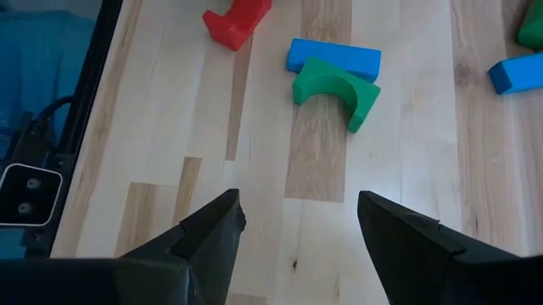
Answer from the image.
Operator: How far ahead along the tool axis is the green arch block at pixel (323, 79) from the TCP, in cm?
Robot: about 12.6 cm
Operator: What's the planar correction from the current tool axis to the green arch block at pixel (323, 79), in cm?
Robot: right 2.6 cm, up 3.4 cm
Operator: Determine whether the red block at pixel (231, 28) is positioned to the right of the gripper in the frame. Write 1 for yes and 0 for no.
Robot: 0
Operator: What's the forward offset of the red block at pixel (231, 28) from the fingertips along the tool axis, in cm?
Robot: about 16.2 cm
